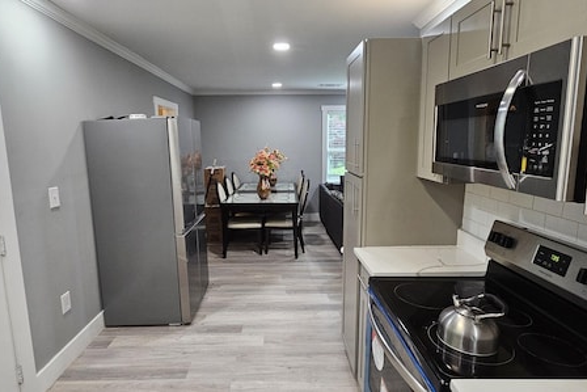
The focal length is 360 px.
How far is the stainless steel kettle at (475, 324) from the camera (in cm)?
108.1
